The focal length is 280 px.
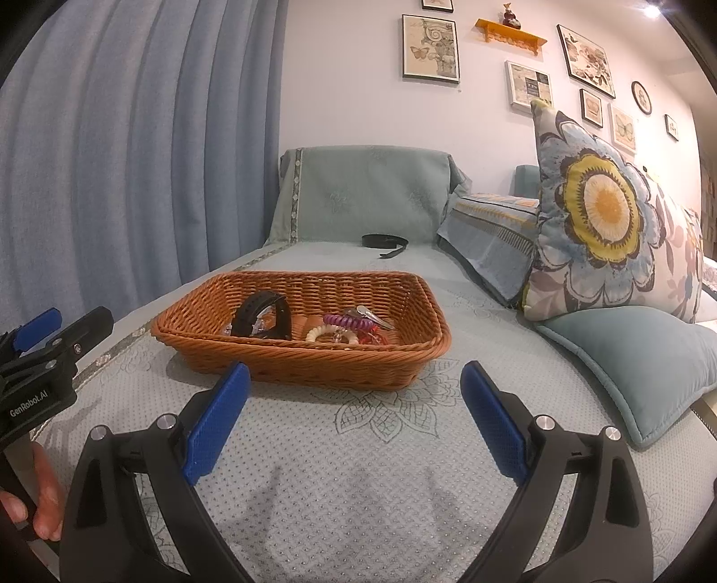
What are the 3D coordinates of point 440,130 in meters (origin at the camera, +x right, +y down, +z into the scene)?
(0.421, -0.814, 1.182)

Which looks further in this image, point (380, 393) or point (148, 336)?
point (148, 336)

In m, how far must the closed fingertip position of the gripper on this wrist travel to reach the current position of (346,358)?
0.069

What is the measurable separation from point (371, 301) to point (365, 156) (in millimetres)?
983

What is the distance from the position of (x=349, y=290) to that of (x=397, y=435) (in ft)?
0.707

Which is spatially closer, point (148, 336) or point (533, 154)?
point (148, 336)

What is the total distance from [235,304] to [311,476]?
286 mm

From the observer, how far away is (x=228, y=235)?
2.933 ft

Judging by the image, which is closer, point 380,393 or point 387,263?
point 380,393

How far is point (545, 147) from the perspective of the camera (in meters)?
0.330

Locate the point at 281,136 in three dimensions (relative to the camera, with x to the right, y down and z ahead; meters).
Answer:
(-0.398, -0.820, 1.254)

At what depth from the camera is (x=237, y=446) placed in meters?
0.171

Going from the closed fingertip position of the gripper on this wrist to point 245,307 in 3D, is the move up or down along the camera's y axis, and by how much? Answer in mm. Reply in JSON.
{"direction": "up", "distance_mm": 21}

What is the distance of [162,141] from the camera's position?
50.8cm

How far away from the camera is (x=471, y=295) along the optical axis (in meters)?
0.527

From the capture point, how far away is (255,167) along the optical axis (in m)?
1.091

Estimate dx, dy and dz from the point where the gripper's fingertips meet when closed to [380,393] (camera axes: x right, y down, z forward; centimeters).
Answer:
(2.0, 5.8, 11.5)

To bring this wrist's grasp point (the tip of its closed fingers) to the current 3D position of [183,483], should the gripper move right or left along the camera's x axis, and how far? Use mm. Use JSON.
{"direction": "left", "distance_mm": 41}

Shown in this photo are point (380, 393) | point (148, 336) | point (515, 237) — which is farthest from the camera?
point (515, 237)

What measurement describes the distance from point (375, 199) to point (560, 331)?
0.961m

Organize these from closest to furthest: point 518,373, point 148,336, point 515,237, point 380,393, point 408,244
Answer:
point 380,393 → point 518,373 → point 148,336 → point 515,237 → point 408,244

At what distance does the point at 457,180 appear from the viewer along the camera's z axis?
3.796ft

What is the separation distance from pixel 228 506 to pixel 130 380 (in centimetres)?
20.4

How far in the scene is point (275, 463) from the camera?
161mm

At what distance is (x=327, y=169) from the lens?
3.801ft

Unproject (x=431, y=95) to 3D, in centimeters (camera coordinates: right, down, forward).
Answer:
(38.4, -100.9, 111.9)

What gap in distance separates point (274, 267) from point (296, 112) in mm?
1026
